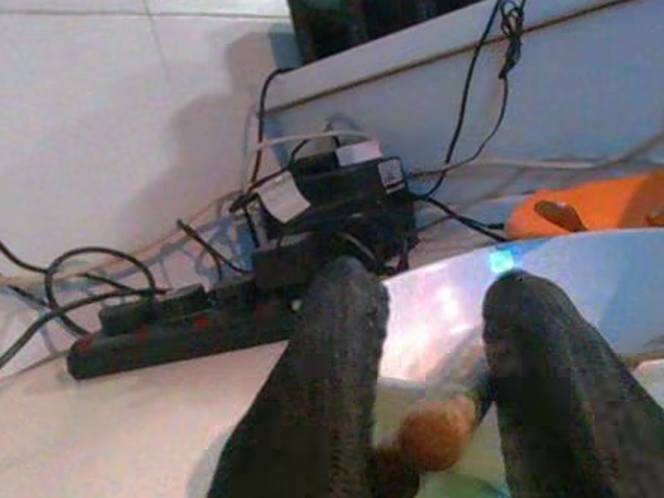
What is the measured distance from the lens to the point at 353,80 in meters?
0.71

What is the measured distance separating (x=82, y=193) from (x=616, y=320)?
55.7cm

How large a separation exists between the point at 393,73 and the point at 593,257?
0.47 meters

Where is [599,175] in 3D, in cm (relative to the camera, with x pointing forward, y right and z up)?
(54.6, 25.0, 6.8)

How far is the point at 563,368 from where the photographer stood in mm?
71

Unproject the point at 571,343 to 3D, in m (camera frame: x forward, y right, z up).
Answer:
(0.074, 0.030, -0.012)

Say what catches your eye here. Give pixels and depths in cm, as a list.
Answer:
- brown wooden utensil handles (426, 442): 7.4 cm

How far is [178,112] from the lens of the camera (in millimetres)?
740

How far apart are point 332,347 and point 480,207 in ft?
1.95

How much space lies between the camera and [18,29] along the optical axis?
0.62m

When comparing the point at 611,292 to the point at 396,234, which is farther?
the point at 396,234

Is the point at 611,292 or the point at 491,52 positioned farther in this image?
the point at 491,52

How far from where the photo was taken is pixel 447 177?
2.199 feet

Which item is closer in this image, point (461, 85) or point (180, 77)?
point (461, 85)

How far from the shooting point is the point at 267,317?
1.573 ft

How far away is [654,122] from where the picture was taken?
20.12 inches

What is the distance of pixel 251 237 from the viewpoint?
0.76 metres

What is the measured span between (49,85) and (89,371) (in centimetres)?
30.7
